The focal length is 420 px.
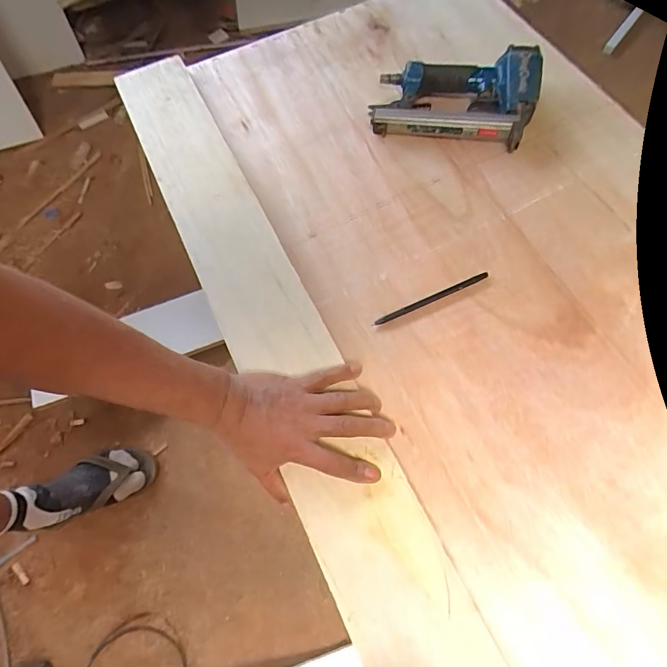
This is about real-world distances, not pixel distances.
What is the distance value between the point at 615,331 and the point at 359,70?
0.465 meters

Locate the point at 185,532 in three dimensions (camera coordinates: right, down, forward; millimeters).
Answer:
(-269, 361, 767)

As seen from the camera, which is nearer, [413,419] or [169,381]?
[169,381]

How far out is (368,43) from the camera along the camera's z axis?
0.615 meters

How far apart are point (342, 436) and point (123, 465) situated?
0.595 m

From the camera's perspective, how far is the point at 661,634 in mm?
329

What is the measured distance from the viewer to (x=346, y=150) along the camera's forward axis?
1.774ft

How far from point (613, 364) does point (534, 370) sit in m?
0.079

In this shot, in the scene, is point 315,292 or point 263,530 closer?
point 315,292

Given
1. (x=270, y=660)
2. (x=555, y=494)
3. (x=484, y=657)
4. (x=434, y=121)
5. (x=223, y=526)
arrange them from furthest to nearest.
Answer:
(x=223, y=526), (x=270, y=660), (x=434, y=121), (x=555, y=494), (x=484, y=657)

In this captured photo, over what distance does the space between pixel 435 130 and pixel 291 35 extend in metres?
0.278

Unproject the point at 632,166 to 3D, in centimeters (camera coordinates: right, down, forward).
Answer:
(36.3, -20.3, 51.4)

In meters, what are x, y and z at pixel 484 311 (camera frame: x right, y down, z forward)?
(0.159, -0.024, 0.445)

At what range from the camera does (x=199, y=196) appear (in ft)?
1.646

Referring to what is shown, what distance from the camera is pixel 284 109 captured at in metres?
0.568

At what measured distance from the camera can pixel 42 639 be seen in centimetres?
71.6

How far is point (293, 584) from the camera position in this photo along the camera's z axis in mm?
687

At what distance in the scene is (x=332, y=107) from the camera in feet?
1.857

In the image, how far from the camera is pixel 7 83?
1.024m

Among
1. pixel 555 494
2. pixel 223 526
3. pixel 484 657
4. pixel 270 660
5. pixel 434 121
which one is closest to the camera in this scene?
pixel 484 657

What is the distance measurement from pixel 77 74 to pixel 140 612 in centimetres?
133.6

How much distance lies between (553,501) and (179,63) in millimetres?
688

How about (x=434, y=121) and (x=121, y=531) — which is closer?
(x=434, y=121)
